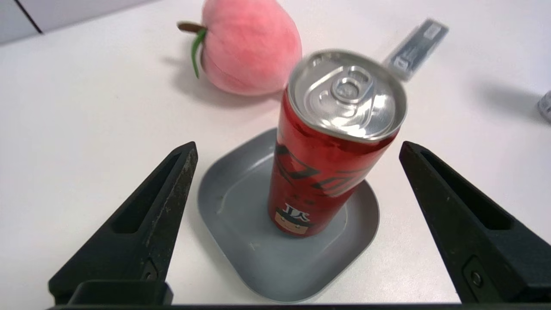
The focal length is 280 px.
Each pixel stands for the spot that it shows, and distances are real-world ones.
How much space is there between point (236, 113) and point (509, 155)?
298 millimetres

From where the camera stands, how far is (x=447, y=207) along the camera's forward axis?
89 millimetres

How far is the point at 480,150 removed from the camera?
296 millimetres

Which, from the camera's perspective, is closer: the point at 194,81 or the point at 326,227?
the point at 326,227

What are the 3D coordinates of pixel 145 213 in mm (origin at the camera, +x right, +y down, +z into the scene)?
(-39, 17, 84)

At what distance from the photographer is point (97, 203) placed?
0.785 ft

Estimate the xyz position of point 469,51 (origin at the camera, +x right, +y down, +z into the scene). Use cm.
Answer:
(27.1, -14.7, 38.2)

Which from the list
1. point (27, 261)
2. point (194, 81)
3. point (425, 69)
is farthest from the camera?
point (425, 69)

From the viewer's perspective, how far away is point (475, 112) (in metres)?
0.324

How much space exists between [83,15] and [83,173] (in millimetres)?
228

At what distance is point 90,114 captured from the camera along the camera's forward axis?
0.936 feet

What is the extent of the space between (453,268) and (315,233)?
0.146m

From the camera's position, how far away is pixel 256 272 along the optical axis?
0.709 ft

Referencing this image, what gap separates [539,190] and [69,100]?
494 millimetres

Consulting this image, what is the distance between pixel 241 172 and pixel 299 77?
14.8cm

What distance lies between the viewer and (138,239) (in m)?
0.072

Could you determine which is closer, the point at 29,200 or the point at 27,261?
the point at 27,261

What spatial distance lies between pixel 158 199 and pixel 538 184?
360 millimetres

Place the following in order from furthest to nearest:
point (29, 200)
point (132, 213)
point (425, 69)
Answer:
1. point (425, 69)
2. point (29, 200)
3. point (132, 213)

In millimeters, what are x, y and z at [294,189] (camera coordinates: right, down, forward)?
(11, 18, 156)

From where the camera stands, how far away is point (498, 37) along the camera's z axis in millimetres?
402

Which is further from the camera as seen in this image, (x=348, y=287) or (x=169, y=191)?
(x=348, y=287)

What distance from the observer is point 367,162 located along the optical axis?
5.02 inches
